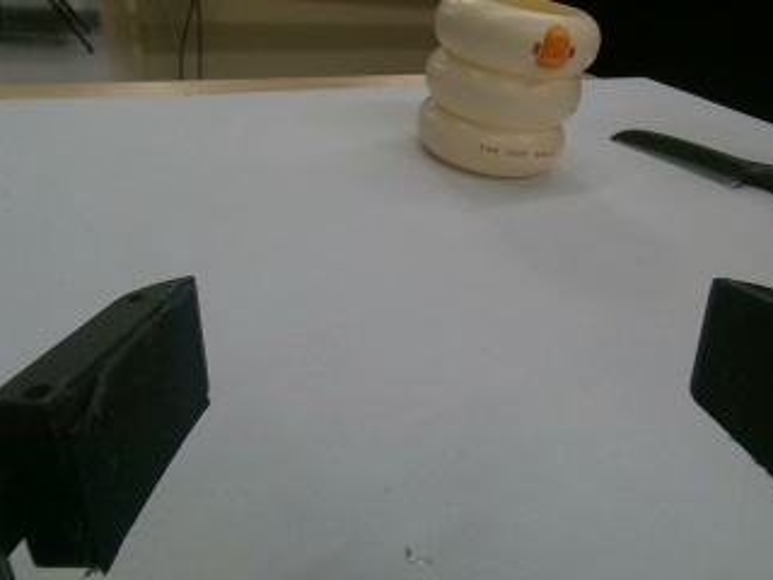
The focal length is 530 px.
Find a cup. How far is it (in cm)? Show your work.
Pixel: (503, 83)
Endpoints: (425, 72), (580, 99)
Apparent size = √((580 - 425)² + (99 - 72)²) = 157 px
Physical size ≈ 9.9 cm
Distance from the camera = focal length × physical size / apparent size = 530 × 9.9 / 157 = 33.4 cm
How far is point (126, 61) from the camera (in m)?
1.496
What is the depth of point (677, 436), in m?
0.185
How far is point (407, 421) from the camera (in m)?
0.172
